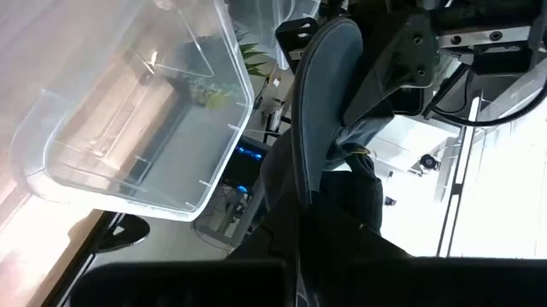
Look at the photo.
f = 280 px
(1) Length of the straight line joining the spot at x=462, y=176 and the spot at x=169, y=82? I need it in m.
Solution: 3.199
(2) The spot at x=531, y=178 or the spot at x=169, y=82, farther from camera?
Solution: spot at x=531, y=178
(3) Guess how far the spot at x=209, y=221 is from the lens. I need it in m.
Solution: 3.364
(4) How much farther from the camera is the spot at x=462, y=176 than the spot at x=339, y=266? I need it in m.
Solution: 2.775
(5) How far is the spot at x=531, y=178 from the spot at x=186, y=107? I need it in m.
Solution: 3.614
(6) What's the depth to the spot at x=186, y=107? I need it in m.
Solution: 0.436
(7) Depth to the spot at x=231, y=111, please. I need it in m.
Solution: 0.393
